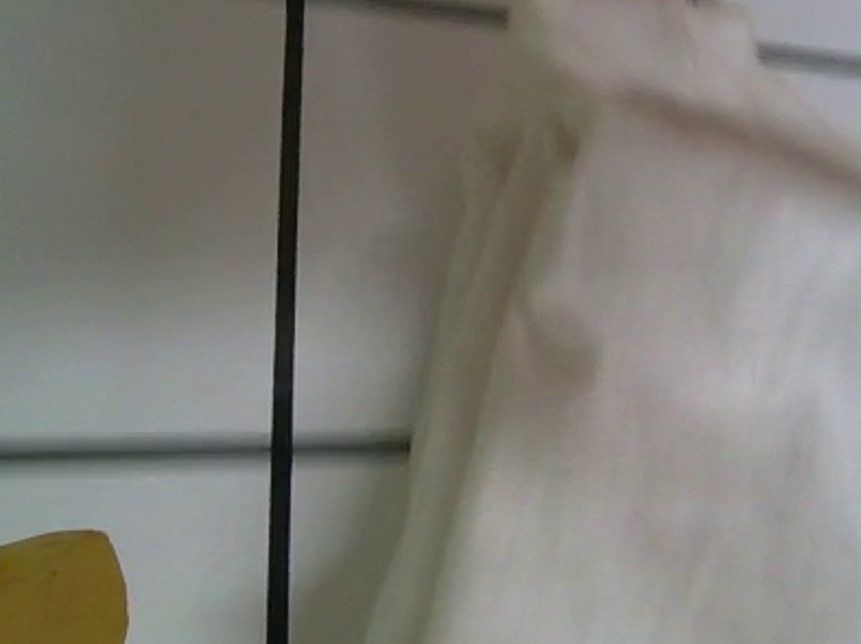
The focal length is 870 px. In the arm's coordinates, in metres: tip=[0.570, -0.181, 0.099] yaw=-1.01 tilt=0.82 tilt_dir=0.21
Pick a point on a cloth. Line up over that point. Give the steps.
Cloth: at (781, 455)
Where the gripper would land: (408, 557)
Gap right in the image ≈ 0.067 m
Gap up in the image ≈ 0.018 m
Image right, in the arm's axes = (cos(yaw), sin(yaw)) = (cos(-1.01), sin(-1.01)) = (0.532, -0.847)
Image up, in the arm's axes = (-sin(yaw), cos(yaw)) = (0.847, 0.532)
Move = gap right × image right + gap up × image up = 0.067 × (0.532, -0.847) + 0.018 × (0.847, 0.532) = (0.051, -0.047) m
Goal = tip + move = (0.570, -0.181) + (0.051, -0.047) = (0.621, -0.228) m
Distance to move = √(0.051² + (-0.047)²) = 0.069 m
Lined up before moving (within 0.02 m)? 0.069 ≥ 0.02, so no
